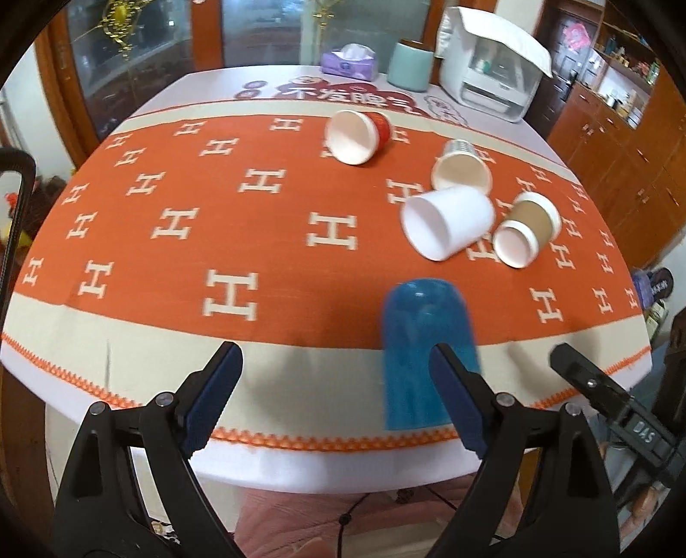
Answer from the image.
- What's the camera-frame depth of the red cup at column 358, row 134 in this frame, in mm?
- 299 millimeters
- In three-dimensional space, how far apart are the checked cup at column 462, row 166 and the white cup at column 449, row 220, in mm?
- 114 millimeters
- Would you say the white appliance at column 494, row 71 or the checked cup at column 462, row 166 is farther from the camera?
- the white appliance
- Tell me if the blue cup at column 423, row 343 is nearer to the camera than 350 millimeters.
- yep
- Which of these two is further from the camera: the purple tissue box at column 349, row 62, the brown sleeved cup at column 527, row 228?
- the purple tissue box
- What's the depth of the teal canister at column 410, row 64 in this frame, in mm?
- 487 millimeters
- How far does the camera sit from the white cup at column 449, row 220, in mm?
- 220 millimeters
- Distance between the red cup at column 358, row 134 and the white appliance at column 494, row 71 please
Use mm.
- 553 millimeters
